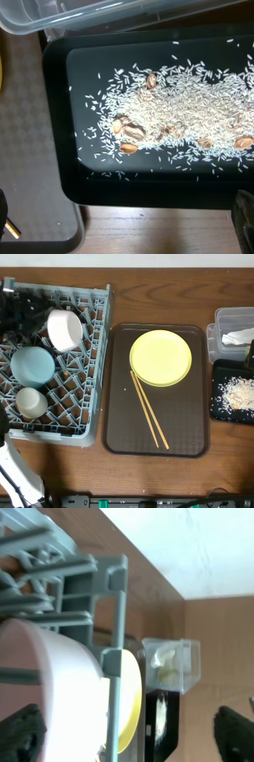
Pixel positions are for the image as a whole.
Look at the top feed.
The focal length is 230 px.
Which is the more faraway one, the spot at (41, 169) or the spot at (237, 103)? spot at (41, 169)
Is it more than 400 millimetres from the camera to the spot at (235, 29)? no
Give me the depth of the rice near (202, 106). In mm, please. 252
